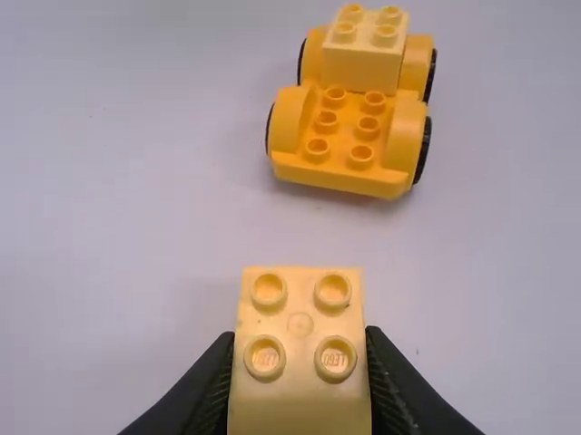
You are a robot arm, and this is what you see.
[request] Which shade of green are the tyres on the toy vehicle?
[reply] Black
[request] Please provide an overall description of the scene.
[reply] A pale yellow building block with studs on top is positioned between the fingers of a gripper at the bottom of the view. Beyond it, a toy vehicle base with another pale yellow block mounted on it rests on a plain, light-coloured surface.
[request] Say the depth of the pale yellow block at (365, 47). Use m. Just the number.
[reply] 0.138
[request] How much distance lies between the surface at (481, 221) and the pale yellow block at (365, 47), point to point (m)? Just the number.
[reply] 0.081
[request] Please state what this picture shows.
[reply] The picture shows a gripper at a toy building block, with a wheeled toy assembly standing on the surface beyond it.
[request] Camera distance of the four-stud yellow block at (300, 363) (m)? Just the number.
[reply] 0.082
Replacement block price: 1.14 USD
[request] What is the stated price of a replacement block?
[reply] The stated price of a replacement block is 1.14 USD.
